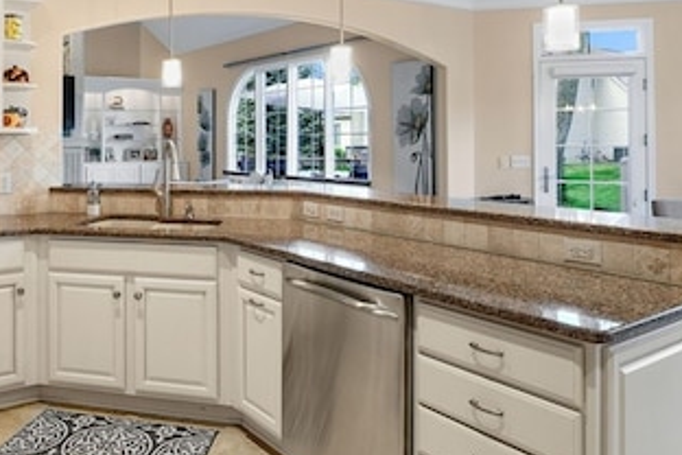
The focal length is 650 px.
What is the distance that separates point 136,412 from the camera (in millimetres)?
3130

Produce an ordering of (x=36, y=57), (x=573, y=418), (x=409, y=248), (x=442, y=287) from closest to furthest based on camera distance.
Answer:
(x=573, y=418)
(x=442, y=287)
(x=409, y=248)
(x=36, y=57)

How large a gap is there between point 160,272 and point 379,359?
4.15 ft

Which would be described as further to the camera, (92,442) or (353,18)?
(353,18)

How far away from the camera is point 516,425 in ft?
6.23

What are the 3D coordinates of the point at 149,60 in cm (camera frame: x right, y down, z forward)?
(-259, -227, 833)

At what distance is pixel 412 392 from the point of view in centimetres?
216

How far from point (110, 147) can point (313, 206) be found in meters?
4.71

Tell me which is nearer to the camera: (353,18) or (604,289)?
(604,289)

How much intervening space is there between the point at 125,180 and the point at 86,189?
12.8ft

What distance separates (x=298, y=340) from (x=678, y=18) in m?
5.04

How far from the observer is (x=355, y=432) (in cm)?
233

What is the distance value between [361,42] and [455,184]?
1785 millimetres

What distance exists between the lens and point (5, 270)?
2.93 meters

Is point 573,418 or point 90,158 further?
point 90,158

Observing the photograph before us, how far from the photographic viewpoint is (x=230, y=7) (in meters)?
4.41

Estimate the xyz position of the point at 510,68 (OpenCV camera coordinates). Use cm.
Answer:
(144, -142, 604)

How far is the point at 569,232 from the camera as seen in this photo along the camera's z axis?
2346 millimetres

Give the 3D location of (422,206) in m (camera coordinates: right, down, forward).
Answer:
(0.31, -0.09, 2.77)

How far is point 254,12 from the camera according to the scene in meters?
4.58

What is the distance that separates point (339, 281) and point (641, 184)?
459 cm

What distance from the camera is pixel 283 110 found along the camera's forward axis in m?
7.62

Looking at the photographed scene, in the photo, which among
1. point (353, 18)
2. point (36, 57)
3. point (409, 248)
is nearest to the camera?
point (409, 248)
